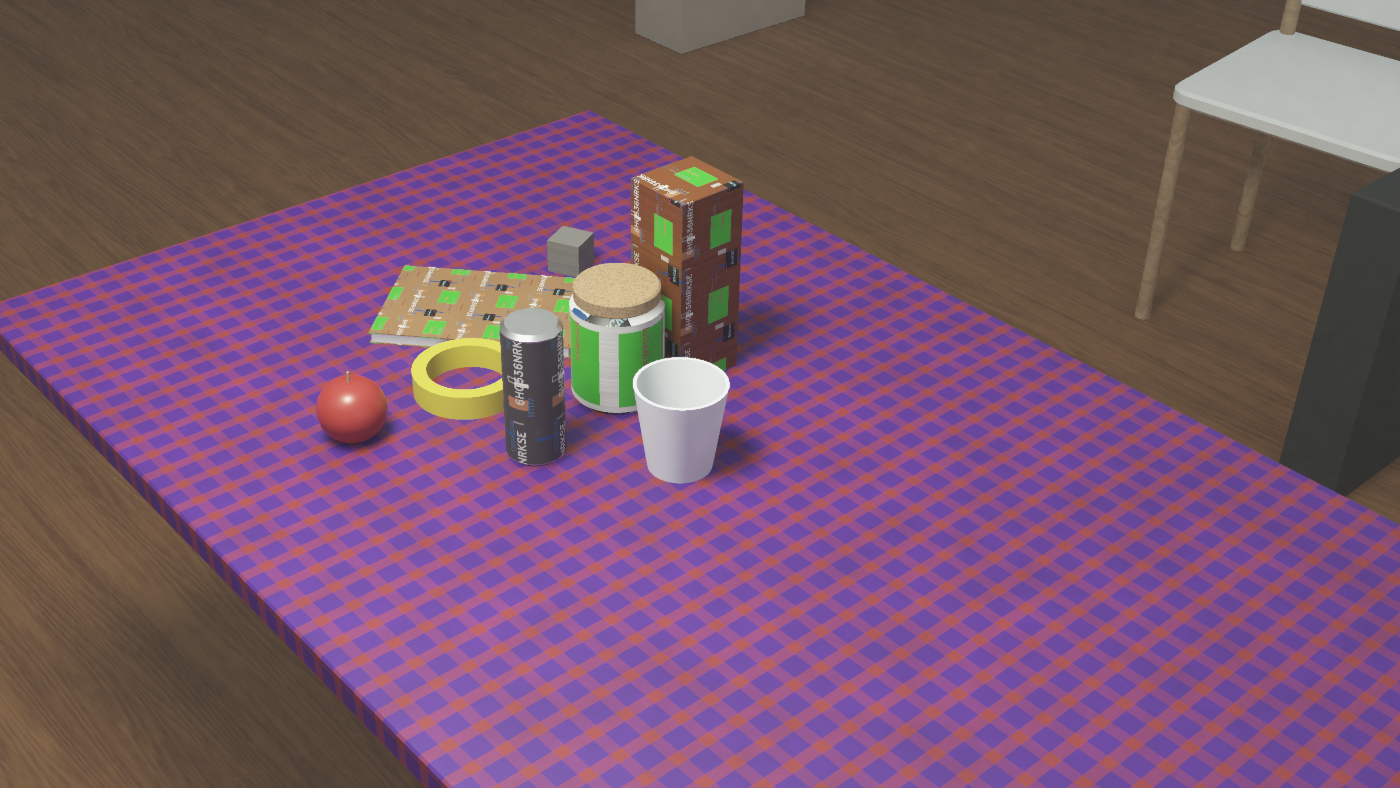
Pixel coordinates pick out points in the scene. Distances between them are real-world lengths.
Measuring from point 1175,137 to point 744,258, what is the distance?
140.7cm

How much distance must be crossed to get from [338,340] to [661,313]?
34.4 centimetres

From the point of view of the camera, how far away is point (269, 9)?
14.165 ft

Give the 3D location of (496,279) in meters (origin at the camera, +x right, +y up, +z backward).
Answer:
(-0.209, 0.117, -1.665)

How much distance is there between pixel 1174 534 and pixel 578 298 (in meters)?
0.549

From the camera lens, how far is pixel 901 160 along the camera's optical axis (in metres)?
3.624

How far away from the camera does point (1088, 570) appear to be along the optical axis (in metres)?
1.315

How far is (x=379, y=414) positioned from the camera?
4.663 feet

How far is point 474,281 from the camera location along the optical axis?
1.661m

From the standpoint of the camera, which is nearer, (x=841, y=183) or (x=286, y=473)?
(x=286, y=473)

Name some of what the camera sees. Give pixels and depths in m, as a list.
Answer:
- cube [570,251]: 1.682 m
- box [692,254]: 1.448 m

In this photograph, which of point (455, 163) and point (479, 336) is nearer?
point (479, 336)

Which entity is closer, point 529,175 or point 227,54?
point 529,175

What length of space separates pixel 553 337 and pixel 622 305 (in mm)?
95

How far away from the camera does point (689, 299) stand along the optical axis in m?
1.471

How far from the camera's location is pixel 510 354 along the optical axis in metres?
1.355

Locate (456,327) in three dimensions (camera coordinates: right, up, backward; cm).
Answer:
(-23.8, 6.5, -158.5)

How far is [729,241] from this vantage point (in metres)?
1.474
